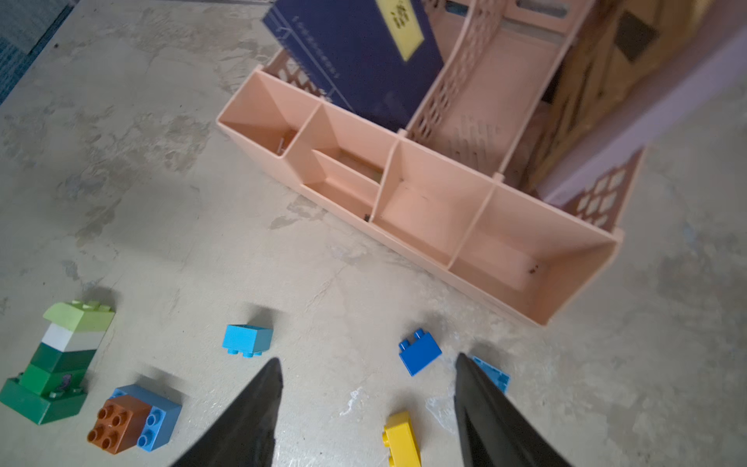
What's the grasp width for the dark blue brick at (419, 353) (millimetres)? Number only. 32
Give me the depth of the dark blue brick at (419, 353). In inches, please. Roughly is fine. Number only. 9
